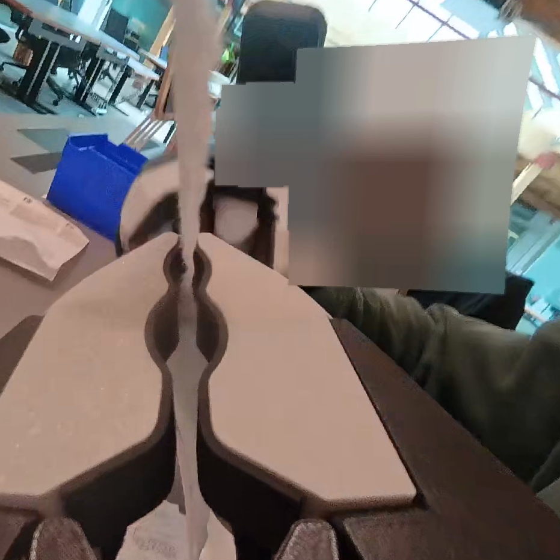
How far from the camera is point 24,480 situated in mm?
59

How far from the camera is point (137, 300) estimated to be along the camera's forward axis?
9.5cm

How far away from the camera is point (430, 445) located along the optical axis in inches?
3.02

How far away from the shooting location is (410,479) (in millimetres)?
71

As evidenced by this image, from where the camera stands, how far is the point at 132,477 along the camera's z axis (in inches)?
2.59

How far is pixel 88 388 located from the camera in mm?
74
